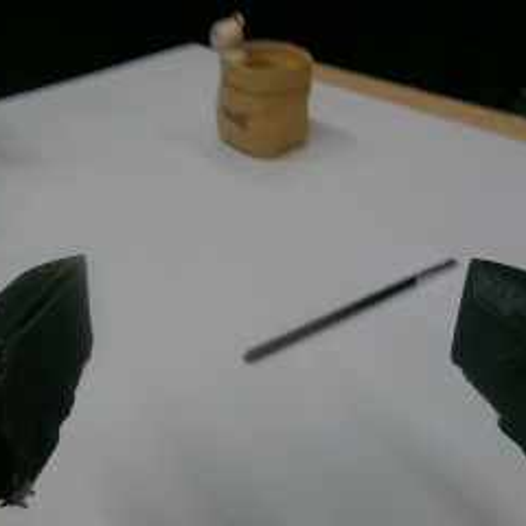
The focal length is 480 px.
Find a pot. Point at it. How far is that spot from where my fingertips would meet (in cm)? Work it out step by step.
Where the fingertips would meet: at (262, 290), depth ≈ 11.2 cm
Pot: at (264, 97), depth ≈ 37.8 cm
Forward = object depth - fingertip depth = 37.8 - 11.2 = 26.6 cm
Right of the fingertips ≈ 2.2 cm
Down from the fingertips ≈ -13.8 cm
Total distance = sqrt(forward^2 + right^2 + down^2) = sqrt(26.6^2 + 2.2^2 + (-13.8)^2) = 30.0 cm
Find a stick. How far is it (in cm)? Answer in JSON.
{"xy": [351, 310], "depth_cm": 27.0}
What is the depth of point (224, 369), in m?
0.244
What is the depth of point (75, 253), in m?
0.325
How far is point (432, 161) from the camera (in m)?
0.398
